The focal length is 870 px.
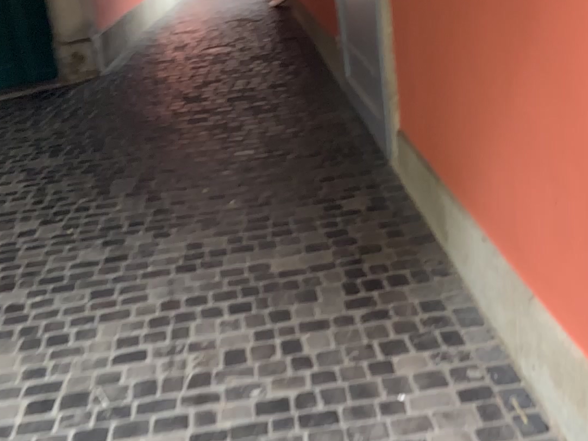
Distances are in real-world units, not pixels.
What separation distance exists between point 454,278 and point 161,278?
112 cm

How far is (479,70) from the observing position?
2.41 m

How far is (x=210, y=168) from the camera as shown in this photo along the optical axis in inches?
174

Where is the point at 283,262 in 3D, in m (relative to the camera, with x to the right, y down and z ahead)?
(-0.04, 0.16, 3.36)

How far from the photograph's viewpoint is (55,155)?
4.95 m

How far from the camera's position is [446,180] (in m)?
2.94

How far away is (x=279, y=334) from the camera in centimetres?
287

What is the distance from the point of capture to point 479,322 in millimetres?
2767

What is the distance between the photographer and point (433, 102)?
2.95 metres

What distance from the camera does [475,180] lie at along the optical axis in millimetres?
2619

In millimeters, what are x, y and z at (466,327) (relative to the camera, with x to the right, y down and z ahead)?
(550, 338, 2764)

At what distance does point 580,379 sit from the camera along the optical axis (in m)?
1.98

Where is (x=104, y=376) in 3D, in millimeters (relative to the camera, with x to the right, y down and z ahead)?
(-591, 483, 2767)
